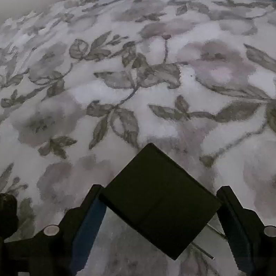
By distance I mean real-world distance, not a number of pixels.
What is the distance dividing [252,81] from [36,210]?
200mm

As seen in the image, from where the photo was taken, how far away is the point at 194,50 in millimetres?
188

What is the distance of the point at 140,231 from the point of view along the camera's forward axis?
96mm

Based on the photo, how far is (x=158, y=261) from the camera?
0.368 feet

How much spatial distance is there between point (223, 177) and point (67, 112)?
0.140 meters

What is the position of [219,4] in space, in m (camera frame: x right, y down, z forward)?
(0.102, -0.173, 0.224)

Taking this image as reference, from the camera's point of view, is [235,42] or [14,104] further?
[14,104]

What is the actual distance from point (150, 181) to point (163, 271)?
58mm

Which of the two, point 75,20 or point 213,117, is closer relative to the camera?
point 213,117

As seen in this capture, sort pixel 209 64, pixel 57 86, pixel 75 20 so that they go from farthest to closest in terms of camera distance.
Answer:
pixel 75 20 → pixel 57 86 → pixel 209 64

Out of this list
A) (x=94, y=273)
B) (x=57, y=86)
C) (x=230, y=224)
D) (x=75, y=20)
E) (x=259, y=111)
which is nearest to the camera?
(x=230, y=224)

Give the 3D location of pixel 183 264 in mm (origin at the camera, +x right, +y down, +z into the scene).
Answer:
(25, 74, 107)

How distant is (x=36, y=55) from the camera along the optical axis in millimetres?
267

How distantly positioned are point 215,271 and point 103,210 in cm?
7.3

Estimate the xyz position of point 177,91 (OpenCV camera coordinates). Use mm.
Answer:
(31, -37, 167)

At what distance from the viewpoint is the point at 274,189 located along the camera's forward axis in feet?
0.367

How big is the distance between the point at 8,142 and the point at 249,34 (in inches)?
10.62

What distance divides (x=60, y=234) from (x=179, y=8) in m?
0.271

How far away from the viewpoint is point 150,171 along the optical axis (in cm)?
10.6

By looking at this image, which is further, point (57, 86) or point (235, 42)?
point (57, 86)

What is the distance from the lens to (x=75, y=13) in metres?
0.308

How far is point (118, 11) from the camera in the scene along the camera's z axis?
0.267 metres

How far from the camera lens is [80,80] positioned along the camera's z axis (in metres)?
0.206
